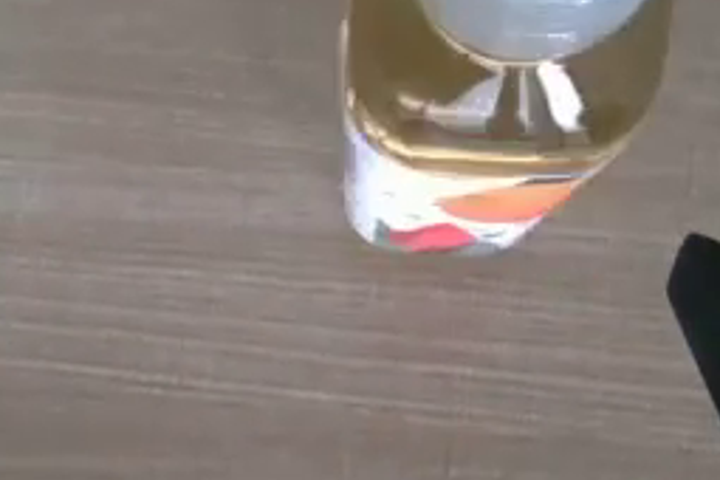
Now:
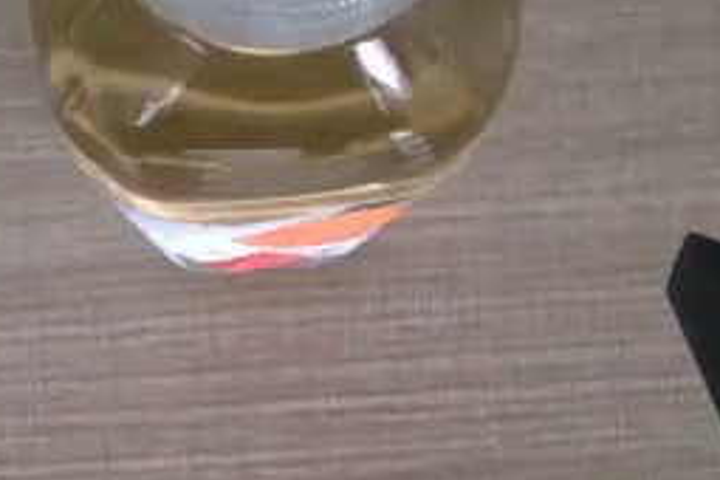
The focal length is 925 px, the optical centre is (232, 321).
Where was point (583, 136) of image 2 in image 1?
[709, 189]
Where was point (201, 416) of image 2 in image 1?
[361, 365]
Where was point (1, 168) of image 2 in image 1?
[234, 148]
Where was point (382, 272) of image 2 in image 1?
[526, 273]
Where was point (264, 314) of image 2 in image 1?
[423, 292]
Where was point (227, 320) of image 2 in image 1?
[393, 292]
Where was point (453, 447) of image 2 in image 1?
[563, 423]
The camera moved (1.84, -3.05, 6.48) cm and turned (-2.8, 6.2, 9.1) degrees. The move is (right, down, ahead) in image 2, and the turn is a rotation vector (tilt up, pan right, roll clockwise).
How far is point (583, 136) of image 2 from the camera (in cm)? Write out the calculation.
In image 1: (709, 189)
Lens distortion: small
Without the rotation = (709, 189) rotated by (2.8, -6.2, -9.1) degrees = (564, 86)
Parallax in y = 86 - 136 = -50 px
Pixels from centre = 86 - 321 = -235 px
Depth = (focal length · move down - pixels from centre · move ahead) / parallax = (925 · (-3.05) - (-235) · 6.48) / (-50) = (-2821.25 - (-1522.8)) / (-50) = -1298.45 / (-50) = 26.0 cm
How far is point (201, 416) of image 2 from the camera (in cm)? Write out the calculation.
In image 1: (361, 365)
Lens distortion: small
Without the rotation = (361, 365) rotated by (2.8, -6.2, -9.1) degrees = (262, 307)
Parallax in y = 307 - 416 = -109 px
Pixels from centre = 307 - 321 = -14 px
Depth = (focal length · move down - pixels from centre · move ahead) / parallax = (925 · (-3.05) - (-14) · 6.48) / (-109) = (-2821.25 - (-90.72)) / (-109) = -2730.53 / (-109) = 25.1 cm
